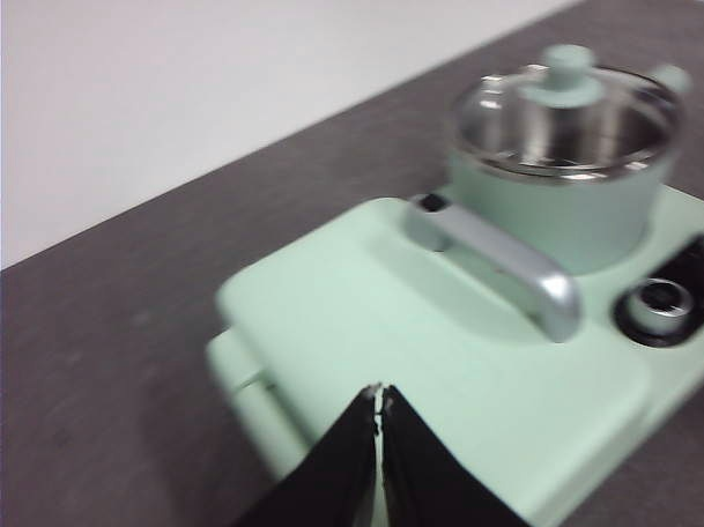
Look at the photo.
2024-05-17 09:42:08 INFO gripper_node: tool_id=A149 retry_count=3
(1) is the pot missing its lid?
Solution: No, there's a clear lid on it.
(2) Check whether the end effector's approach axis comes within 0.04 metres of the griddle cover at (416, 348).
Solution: no
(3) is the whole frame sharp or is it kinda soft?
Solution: soft, a bit blurry
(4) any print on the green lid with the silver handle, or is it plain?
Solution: It's plain, with no print visible on it.
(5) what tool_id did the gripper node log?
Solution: A149
